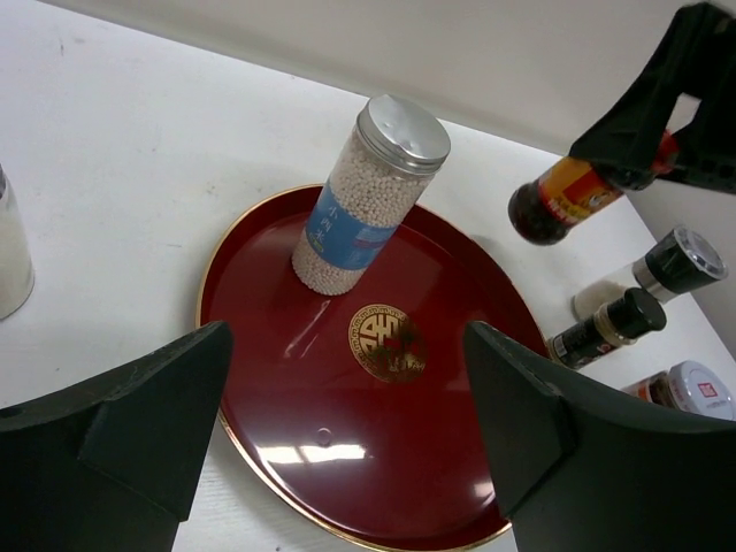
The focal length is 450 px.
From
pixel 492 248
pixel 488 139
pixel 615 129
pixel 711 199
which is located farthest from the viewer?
pixel 711 199

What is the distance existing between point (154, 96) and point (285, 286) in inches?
8.97

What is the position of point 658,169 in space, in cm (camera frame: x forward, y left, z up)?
(32.8, -22.1, 8.4)

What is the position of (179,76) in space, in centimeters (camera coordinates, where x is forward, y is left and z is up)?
(44.1, 17.8, 20.4)

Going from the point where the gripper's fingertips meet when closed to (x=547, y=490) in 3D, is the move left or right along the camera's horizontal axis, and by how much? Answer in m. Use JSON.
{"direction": "right", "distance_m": 0.040}

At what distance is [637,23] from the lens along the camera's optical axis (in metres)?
0.574

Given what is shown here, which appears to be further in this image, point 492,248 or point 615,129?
point 492,248

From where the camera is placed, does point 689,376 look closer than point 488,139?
Yes

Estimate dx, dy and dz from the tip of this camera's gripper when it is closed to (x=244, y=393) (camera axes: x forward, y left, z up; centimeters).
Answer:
(14.1, 7.0, -5.6)

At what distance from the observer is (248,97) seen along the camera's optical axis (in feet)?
1.536

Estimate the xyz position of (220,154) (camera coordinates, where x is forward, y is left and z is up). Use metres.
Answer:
(0.405, 0.126, 0.116)

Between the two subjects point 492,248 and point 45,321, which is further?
point 492,248

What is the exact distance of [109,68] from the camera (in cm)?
40.7

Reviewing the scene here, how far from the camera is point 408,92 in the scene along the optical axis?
23.99 inches

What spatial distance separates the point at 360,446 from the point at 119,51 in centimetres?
42.3

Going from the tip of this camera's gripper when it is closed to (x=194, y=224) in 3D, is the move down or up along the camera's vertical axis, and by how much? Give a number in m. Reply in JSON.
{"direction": "up", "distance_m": 0.062}

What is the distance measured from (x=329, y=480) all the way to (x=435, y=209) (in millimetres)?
312

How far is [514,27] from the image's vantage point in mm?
550

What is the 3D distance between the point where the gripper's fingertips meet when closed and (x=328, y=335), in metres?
0.196

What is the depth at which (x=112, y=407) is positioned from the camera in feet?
0.275

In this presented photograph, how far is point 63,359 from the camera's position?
10.24 inches

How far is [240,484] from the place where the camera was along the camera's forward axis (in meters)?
0.263

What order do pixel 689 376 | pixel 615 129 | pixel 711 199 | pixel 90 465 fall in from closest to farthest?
pixel 90 465
pixel 615 129
pixel 689 376
pixel 711 199

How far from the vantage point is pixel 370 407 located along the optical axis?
0.323 metres

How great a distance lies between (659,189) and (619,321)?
535 millimetres

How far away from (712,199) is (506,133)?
336mm

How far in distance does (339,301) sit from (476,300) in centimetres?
14.7
